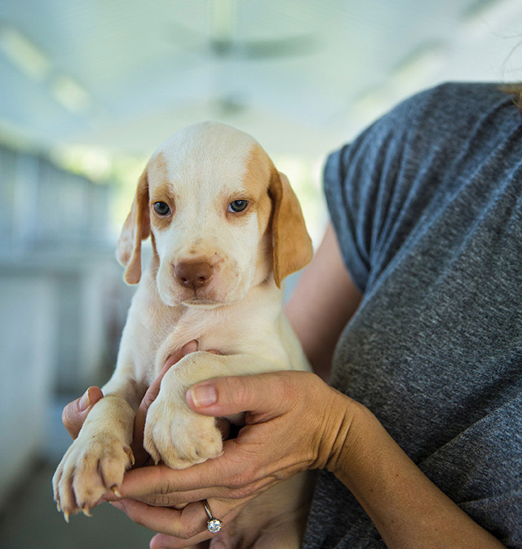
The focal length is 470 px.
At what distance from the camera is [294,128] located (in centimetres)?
1190

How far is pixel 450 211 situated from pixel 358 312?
0.41m

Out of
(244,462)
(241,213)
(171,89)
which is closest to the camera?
(244,462)

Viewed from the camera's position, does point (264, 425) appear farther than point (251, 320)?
No

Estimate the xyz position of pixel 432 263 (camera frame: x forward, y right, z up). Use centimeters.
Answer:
(139, 50, 3)

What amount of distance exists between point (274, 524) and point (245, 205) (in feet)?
3.08

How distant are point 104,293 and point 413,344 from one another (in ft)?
18.3

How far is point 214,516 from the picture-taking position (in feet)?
3.65

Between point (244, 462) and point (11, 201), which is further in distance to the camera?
point (11, 201)

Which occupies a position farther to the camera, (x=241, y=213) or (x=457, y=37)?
(x=457, y=37)

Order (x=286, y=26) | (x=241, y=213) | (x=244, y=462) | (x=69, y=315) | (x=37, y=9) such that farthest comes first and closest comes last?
(x=286, y=26) > (x=69, y=315) > (x=37, y=9) > (x=241, y=213) > (x=244, y=462)

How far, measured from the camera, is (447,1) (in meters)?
6.40

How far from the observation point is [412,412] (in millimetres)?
1263

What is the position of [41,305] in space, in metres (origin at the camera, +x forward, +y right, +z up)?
(4.70, -2.18, -0.31)

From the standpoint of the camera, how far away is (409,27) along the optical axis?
7.16 metres

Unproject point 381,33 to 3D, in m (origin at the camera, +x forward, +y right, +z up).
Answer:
(7.59, 1.93, 3.86)

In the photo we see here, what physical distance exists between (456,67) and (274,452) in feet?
28.4

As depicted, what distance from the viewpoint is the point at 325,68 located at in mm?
9570

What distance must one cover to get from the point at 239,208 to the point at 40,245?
6963 mm

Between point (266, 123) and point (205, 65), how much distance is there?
135 inches

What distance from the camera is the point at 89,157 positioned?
7.74 m

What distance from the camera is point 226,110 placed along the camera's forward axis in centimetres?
1148

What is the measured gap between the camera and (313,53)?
8.38m
